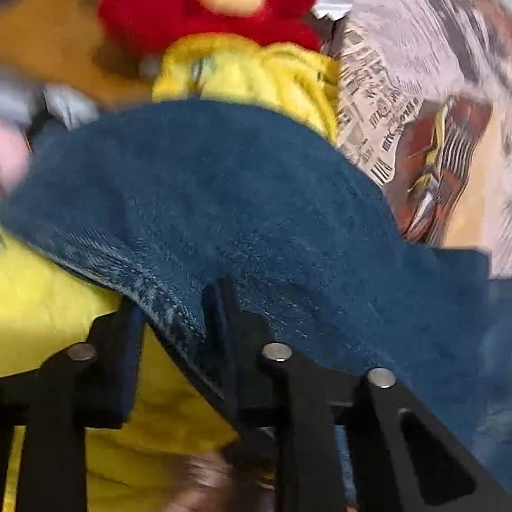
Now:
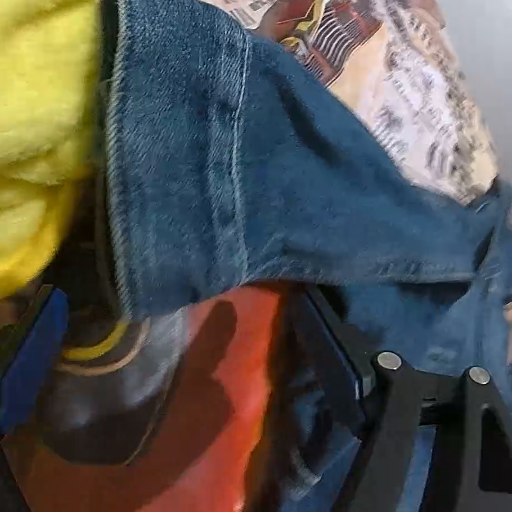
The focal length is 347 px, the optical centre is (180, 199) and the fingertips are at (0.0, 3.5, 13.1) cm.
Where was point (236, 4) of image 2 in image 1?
[373, 156]
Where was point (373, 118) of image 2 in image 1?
[498, 216]
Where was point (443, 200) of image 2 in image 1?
out of view
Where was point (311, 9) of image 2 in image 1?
[434, 133]
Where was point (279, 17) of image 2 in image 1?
[409, 149]
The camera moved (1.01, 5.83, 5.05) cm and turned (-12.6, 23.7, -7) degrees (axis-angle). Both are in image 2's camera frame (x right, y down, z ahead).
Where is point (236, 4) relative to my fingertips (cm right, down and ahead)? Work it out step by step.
Match in image 1: (373, 156)
Lens distortion: too large to triangulate
Estimated depth ≈ 20.9 cm
Right of the camera ≈ 3.8 cm
Down from the camera ≈ -13.4 cm
Offset = (right, down, depth) − fingertips = (3.8, -13.4, 20.9) − (0.0, 3.5, 13.1) = (3.8, -16.9, 7.8) cm
Between the fingers? no
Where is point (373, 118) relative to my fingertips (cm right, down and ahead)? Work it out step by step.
Match in image 1: (498, 216)
Lens distortion: too large to triangulate
Estimated depth ≈ 27.6 cm
Right of the camera ≈ 17.7 cm
Down from the camera ≈ -7.4 cm
Offset = (right, down, depth) − fingertips = (17.7, -7.4, 27.6) − (0.0, 3.5, 13.1) = (17.7, -10.9, 14.5) cm
Between the fingers? no
